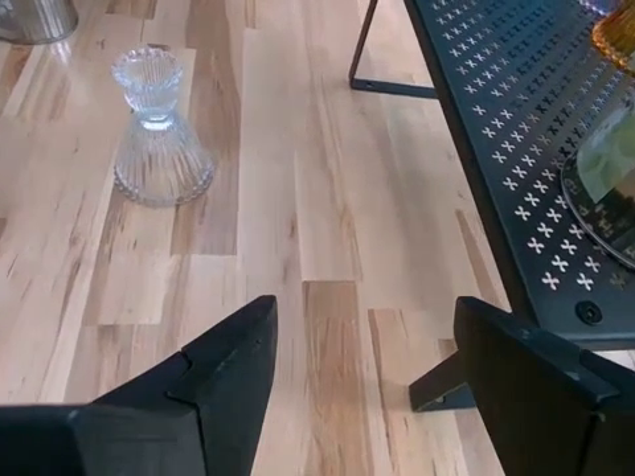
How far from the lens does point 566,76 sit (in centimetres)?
25.1

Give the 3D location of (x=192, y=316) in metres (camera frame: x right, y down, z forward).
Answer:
(-0.079, 0.050, 0.271)

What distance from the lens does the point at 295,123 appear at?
38.7cm

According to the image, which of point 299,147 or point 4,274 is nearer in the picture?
point 4,274

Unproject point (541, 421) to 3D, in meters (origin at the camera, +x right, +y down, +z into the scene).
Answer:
(0.037, 0.031, 0.069)

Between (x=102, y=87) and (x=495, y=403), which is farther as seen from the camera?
(x=102, y=87)

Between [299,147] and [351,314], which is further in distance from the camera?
[299,147]

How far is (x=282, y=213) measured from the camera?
0.329 m

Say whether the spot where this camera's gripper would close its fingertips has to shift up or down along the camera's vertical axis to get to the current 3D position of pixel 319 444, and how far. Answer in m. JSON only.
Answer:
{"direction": "down", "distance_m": 0.100}

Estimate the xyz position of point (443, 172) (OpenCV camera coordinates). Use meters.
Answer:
(0.116, -0.060, 0.388)

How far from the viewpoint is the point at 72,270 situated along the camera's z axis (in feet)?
0.896

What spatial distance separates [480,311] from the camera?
9.2cm

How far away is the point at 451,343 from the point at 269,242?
0.483 ft

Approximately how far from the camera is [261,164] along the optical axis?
13.86 inches

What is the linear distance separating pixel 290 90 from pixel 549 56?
0.230m

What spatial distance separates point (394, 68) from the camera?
46.6 cm

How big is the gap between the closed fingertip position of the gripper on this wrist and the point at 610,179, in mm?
124

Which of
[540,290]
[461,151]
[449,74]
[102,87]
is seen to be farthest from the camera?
[102,87]

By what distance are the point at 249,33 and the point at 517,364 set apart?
17.95 inches

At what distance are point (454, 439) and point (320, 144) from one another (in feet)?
0.827

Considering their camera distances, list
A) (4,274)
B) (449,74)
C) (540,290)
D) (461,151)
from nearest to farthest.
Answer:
1. (540,290)
2. (461,151)
3. (449,74)
4. (4,274)

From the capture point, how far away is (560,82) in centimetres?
24.5

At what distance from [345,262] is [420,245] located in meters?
0.065

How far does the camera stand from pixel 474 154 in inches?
7.67

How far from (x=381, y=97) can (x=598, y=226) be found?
30.1 cm

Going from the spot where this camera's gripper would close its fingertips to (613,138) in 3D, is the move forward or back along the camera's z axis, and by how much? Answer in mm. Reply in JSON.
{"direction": "forward", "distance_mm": 55}

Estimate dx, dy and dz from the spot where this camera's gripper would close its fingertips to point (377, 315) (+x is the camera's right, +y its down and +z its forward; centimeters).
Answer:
(2.8, 3.5, 18.7)
